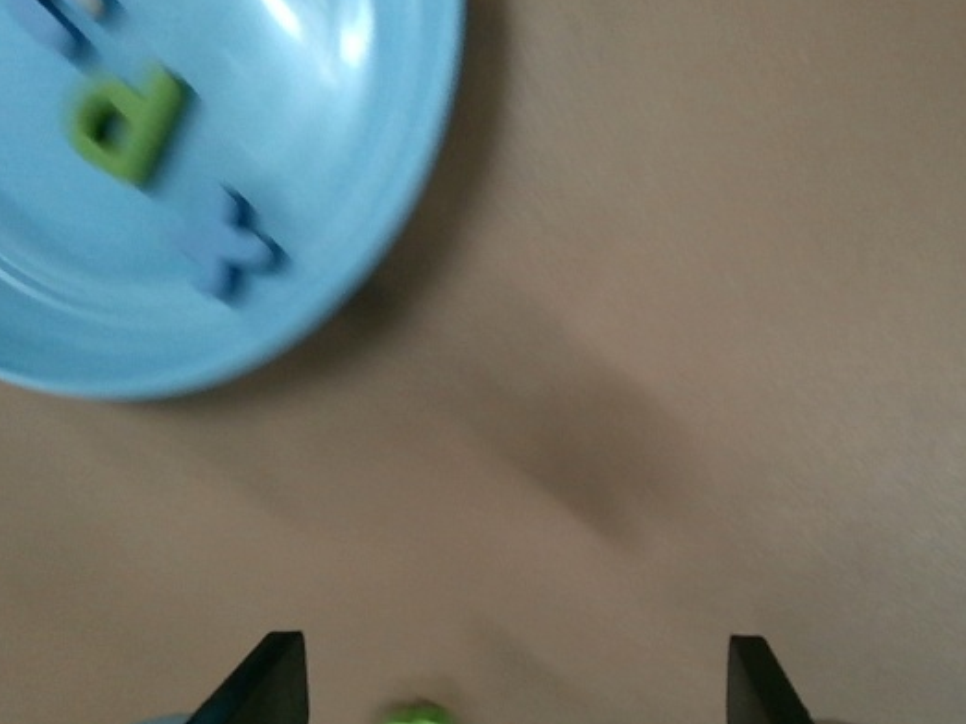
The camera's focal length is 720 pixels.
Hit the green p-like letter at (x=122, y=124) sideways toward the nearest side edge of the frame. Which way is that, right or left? left
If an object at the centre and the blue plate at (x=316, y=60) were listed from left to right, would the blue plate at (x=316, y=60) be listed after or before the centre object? before
